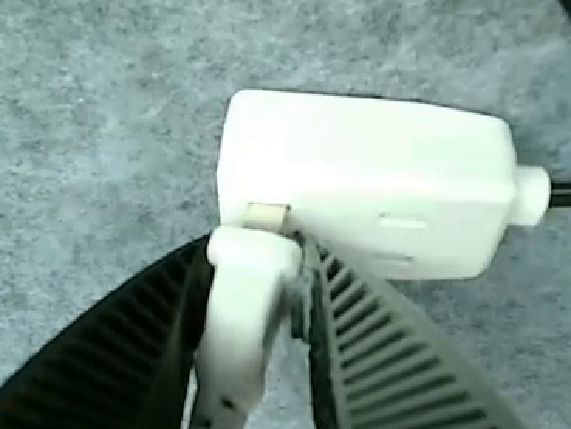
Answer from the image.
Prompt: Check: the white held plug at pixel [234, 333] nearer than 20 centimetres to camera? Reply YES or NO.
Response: YES

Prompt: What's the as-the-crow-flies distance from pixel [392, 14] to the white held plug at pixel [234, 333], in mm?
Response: Straight line: 57 millimetres.

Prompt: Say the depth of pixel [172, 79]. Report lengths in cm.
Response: Maybe 11.9 centimetres.

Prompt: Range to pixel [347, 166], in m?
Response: 0.117 metres, roughly.

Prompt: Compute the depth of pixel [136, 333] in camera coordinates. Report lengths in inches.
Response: 4.0 inches.

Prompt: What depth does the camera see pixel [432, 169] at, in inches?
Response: 4.6 inches, roughly.

